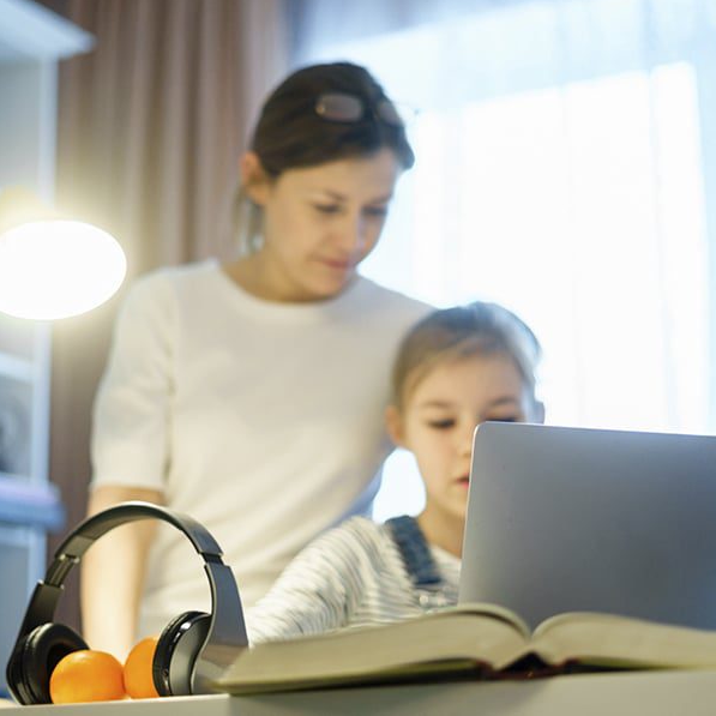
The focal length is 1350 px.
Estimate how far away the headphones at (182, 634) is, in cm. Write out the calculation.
Opposite edges: (15, 637), (247, 637)
Physical size ≈ 15.9 cm
Size in the image = 247 - 15 = 232 px
Depth = focal length * physical size / size in the image = 1350 * 15.9 / 232 = 92.5 cm
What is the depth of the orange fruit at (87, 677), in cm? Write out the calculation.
Opposite edges: (50, 678), (123, 678)
Physical size ≈ 5.0 cm
Size in the image = 123 - 50 = 73 px
Depth = focal length * physical size / size in the image = 1350 * 5.0 / 73 = 92.5 cm
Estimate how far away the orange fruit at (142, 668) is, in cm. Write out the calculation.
Opposite edges: (142, 639), (143, 699)
Physical size ≈ 4.1 cm
Size in the image = sqrt((143 - 142)^2 + (699 - 639)^2) = 60 px
Depth = focal length * physical size / size in the image = 1350 * 4.1 / 60 = 92.2 cm
